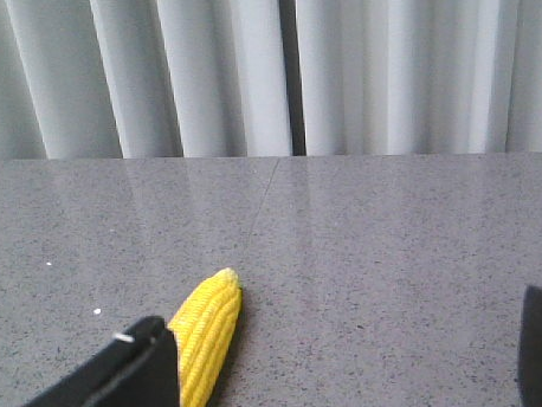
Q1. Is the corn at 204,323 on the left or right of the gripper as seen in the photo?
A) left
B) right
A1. A) left

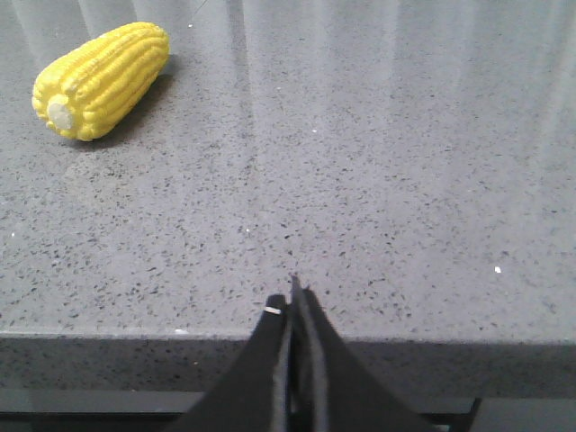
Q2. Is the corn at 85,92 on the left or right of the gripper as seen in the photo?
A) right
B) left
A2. B) left

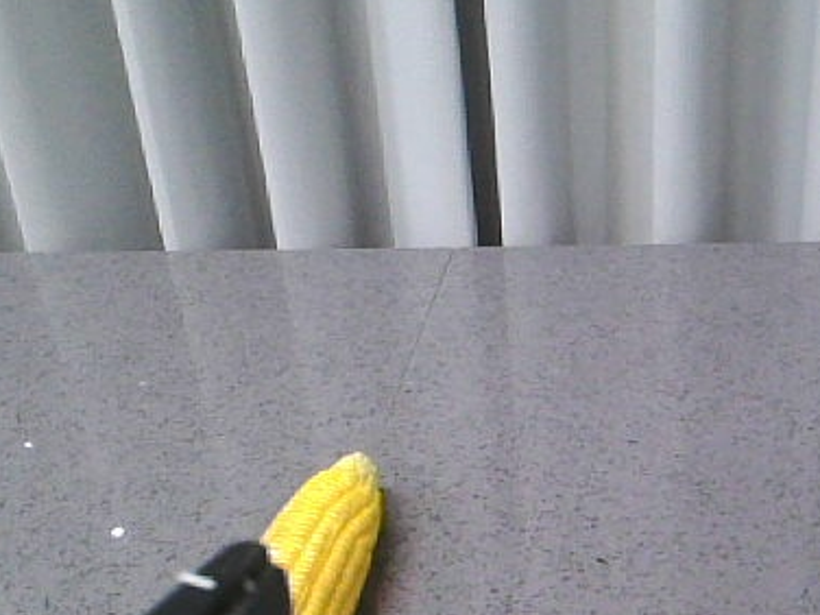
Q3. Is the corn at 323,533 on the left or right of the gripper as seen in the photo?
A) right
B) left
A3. B) left

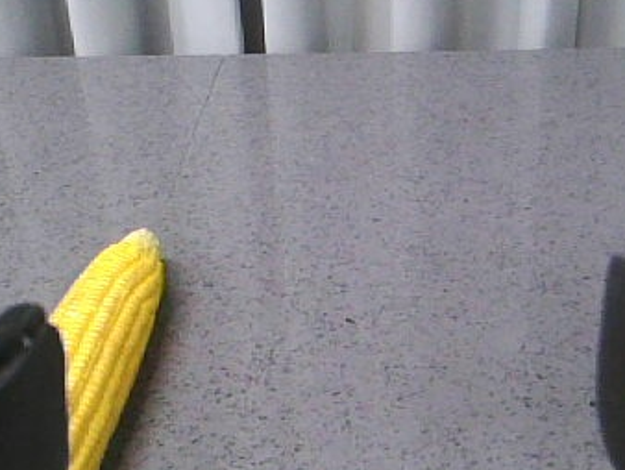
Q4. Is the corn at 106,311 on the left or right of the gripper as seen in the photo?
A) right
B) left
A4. B) left

